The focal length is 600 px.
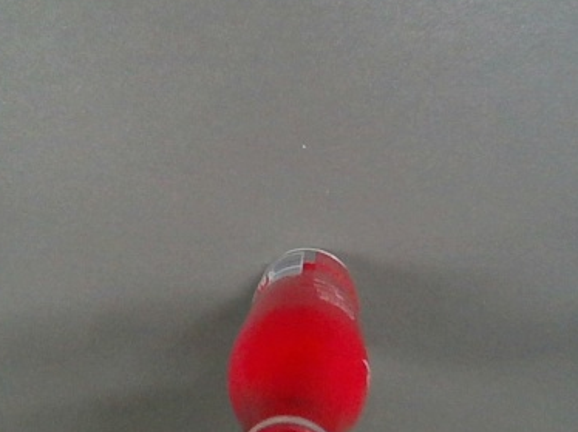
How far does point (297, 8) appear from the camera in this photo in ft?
0.97

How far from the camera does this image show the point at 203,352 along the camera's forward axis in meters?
0.32

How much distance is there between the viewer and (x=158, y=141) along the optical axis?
0.30 metres

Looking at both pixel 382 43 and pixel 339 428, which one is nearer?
pixel 339 428

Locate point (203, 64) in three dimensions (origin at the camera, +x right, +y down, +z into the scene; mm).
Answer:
(-43, -75, 299)

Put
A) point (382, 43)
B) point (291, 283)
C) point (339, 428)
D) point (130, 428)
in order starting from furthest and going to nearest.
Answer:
point (130, 428), point (382, 43), point (291, 283), point (339, 428)

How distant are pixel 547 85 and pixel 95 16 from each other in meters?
0.23

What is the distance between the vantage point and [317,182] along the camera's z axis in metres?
0.31

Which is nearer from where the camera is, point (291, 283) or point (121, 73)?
point (291, 283)

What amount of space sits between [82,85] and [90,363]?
0.15m

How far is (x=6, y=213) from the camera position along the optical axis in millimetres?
312

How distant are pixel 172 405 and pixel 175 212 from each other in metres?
0.11

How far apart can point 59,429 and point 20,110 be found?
0.582ft

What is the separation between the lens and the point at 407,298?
1.032 feet

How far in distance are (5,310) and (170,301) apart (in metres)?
0.09

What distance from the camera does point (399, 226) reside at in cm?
30.9

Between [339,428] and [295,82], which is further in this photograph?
[295,82]

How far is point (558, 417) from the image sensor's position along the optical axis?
1.059 feet

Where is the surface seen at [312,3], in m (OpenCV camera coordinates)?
(0.011, -0.103, 0.294)

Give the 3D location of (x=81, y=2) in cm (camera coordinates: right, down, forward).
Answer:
(-10.2, -10.5, 29.6)

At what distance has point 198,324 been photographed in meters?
0.32

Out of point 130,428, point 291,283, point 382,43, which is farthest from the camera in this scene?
point 130,428

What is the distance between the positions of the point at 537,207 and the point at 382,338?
105mm
